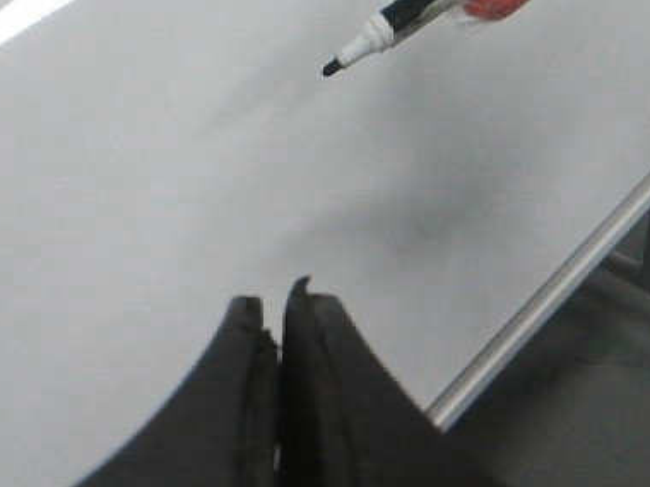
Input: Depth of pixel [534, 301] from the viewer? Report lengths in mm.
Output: Around 507 mm
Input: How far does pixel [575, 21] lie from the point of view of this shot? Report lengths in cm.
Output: Around 51.0 cm
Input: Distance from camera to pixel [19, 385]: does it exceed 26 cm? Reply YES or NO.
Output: YES
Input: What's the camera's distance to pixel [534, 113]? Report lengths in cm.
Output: Around 49.9 cm
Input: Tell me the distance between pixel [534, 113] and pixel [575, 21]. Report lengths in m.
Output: Around 0.066 m
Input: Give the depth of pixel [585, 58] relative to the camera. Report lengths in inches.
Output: Around 20.3 in
